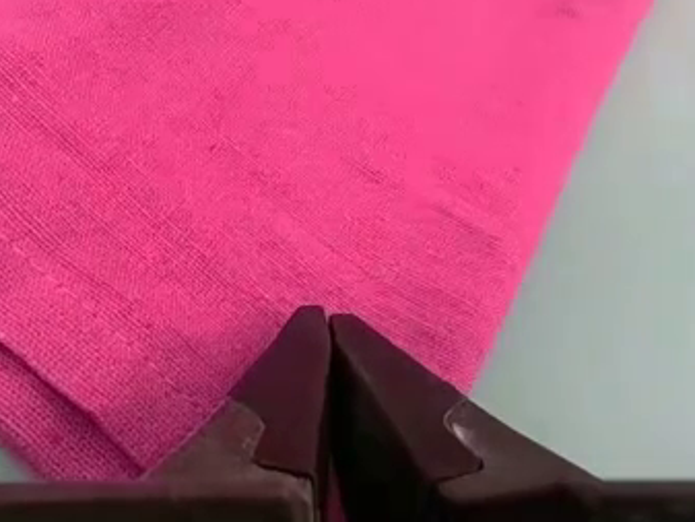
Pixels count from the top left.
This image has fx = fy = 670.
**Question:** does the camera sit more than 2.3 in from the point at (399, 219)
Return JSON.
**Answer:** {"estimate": true}

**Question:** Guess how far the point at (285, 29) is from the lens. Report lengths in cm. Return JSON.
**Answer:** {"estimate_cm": 15}

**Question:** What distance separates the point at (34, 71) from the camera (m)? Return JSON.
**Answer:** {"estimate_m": 0.12}

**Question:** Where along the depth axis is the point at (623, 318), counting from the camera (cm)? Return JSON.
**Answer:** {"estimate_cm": 14}

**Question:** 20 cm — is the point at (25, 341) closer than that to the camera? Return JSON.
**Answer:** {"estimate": true}

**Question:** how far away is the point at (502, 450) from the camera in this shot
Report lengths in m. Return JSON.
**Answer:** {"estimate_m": 0.07}

